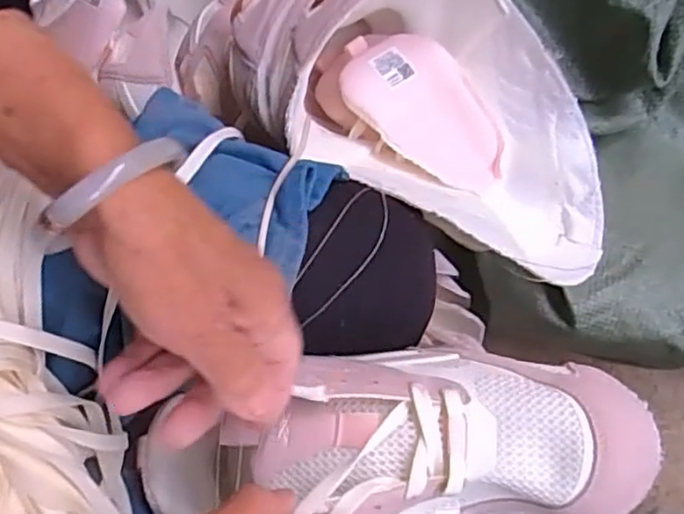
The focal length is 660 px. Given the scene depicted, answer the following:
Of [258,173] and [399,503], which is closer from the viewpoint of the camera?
[399,503]

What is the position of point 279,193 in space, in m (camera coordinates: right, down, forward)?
(-0.032, -0.033, 0.336)

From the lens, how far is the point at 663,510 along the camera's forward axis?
2.170ft

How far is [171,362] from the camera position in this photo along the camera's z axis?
0.288m

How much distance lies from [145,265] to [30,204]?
0.439 ft

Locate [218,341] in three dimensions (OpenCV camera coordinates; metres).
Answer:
(-0.046, 0.031, 0.247)

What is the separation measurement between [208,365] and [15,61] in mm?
131

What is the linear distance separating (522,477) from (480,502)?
0.103ft

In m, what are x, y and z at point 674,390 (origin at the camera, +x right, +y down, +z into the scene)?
(0.349, 0.138, 0.708)

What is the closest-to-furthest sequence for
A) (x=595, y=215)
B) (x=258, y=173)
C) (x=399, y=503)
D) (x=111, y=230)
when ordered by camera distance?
(x=111, y=230) < (x=399, y=503) < (x=258, y=173) < (x=595, y=215)

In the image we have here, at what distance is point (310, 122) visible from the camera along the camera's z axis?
42.0 centimetres

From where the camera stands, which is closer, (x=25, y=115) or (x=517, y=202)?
(x=25, y=115)

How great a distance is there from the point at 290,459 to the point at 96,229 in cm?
15.2

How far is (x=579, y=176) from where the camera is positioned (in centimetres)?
42.4

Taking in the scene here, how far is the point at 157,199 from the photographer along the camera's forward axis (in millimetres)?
239

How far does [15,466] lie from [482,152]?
31.2 centimetres

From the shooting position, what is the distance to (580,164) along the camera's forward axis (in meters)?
0.423

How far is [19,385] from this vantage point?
30.0 centimetres

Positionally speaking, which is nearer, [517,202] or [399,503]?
[399,503]

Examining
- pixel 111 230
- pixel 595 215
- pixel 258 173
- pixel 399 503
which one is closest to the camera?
pixel 111 230

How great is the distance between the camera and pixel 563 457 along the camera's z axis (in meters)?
0.308

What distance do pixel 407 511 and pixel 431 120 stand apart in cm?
23.3

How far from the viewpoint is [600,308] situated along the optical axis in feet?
1.756
